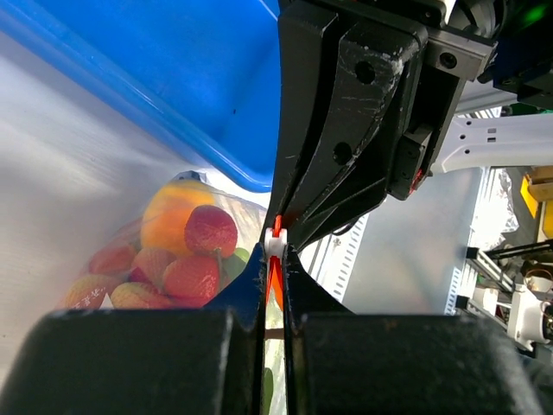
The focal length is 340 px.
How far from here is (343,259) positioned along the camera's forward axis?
1.772 feet

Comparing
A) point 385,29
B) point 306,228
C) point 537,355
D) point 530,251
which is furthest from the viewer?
point 530,251

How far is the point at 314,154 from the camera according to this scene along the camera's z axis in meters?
0.139

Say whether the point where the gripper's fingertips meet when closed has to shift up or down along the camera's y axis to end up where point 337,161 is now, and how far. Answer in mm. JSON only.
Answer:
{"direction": "up", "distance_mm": 37}

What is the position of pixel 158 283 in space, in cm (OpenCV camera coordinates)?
(-8.0, 4.8, 22.2)

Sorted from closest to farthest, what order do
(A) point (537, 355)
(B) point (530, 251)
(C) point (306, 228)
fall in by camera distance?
(C) point (306, 228) < (A) point (537, 355) < (B) point (530, 251)

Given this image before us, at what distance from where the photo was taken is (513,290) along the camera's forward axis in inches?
36.68

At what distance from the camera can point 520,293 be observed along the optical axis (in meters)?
0.920

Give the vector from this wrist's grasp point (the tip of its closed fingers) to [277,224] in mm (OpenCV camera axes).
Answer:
(1, -11, 7)

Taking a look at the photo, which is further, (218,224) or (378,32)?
(218,224)

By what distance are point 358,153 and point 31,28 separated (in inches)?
8.56

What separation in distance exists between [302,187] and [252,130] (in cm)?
27.7

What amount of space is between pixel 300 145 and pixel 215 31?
13.35 inches

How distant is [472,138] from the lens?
0.389 m

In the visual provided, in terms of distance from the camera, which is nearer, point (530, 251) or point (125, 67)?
point (125, 67)

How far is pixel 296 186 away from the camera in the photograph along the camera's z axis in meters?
0.155

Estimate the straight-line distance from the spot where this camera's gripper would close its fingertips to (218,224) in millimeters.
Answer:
105

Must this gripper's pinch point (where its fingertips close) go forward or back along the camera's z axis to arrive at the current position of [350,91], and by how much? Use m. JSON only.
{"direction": "back", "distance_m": 0.035}

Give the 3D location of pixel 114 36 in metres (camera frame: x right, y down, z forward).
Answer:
(-0.167, -0.175, 0.338)

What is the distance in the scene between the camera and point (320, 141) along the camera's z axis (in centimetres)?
13.3

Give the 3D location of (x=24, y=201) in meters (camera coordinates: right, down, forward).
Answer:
(-0.223, -0.008, 0.292)

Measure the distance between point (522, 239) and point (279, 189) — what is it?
415.7cm

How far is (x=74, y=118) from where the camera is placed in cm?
31.6

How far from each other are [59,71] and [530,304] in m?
1.143

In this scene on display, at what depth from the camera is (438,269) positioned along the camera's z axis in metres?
0.727

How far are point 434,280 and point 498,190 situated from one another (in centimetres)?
54.2

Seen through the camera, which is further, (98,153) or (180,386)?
(98,153)
